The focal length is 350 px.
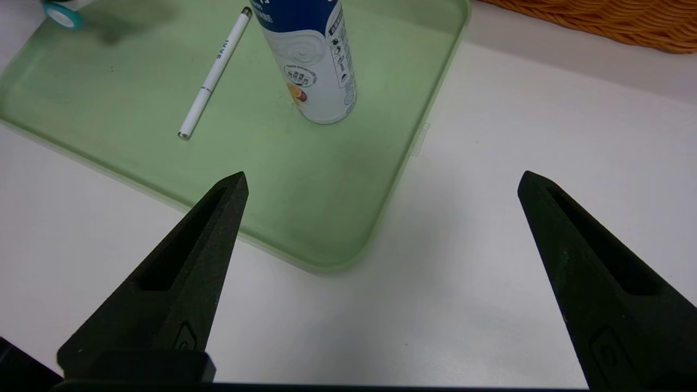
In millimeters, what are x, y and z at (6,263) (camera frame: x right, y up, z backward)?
(-278, -53, -283)

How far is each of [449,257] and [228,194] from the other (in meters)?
0.183

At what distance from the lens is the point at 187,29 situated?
335mm

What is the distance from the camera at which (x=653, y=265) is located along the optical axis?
9.11 inches

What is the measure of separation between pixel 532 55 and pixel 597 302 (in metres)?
0.273

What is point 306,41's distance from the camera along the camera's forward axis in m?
0.195

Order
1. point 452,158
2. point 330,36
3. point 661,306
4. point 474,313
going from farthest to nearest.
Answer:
point 452,158, point 474,313, point 330,36, point 661,306

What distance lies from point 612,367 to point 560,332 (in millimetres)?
183

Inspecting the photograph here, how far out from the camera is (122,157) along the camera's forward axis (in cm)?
30.0

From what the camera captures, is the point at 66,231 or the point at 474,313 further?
the point at 66,231

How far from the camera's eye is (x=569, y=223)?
0.088 m

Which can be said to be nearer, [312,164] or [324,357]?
[324,357]

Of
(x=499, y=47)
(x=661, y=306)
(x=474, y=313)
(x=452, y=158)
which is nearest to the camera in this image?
(x=661, y=306)

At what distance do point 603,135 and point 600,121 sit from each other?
0.47 inches

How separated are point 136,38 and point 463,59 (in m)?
0.307

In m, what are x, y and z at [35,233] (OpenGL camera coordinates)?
(-0.261, -0.029, -0.288)

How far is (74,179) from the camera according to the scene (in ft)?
0.986

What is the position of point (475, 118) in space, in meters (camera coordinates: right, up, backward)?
(0.098, 0.063, -0.277)

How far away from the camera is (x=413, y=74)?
11.54 inches

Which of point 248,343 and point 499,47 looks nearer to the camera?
point 248,343

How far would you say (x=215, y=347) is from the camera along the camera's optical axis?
246 mm

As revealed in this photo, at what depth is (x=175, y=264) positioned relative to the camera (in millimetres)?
83

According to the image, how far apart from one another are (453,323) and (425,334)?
0.066 feet
